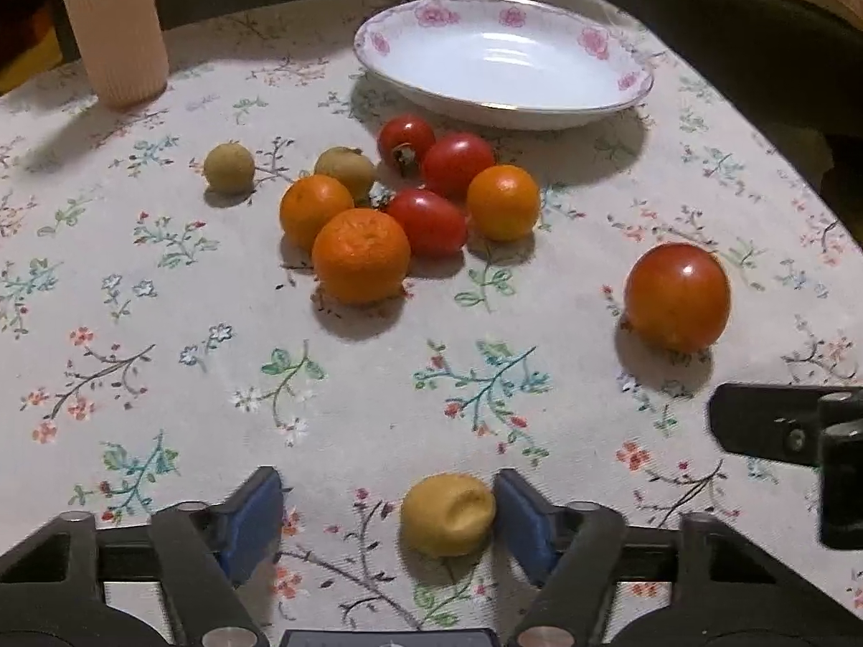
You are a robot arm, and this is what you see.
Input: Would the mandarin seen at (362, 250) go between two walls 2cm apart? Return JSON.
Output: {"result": false}
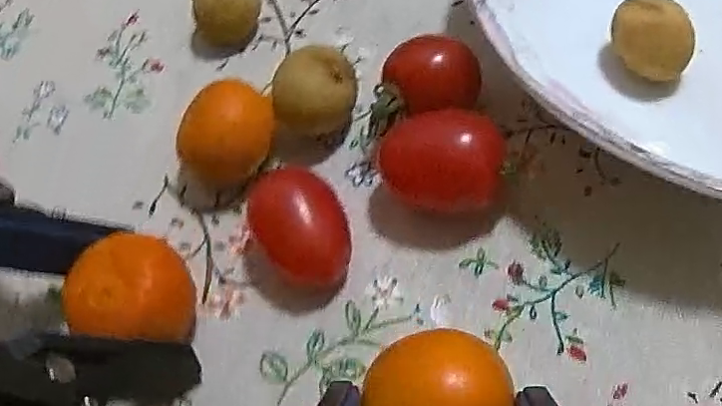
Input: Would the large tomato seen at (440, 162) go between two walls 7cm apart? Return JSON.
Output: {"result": true}
